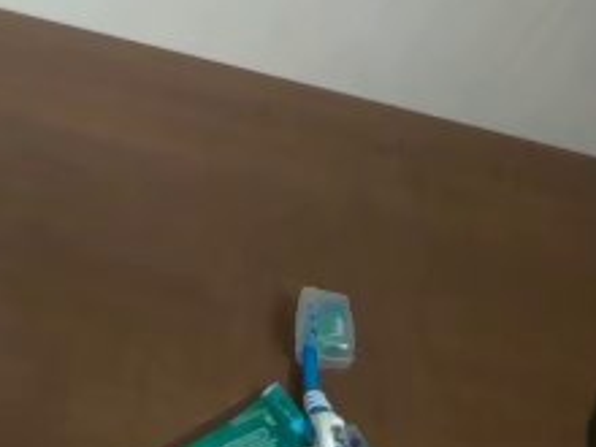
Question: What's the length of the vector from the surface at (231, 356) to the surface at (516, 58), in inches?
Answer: 14.0 inches

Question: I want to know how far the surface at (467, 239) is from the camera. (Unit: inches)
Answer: 20.7 inches

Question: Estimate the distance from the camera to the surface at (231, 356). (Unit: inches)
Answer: 15.0 inches

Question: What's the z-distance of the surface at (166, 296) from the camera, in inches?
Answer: 15.7 inches

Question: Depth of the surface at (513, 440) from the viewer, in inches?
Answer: 15.7 inches

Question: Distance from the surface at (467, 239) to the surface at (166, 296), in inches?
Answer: 7.8 inches

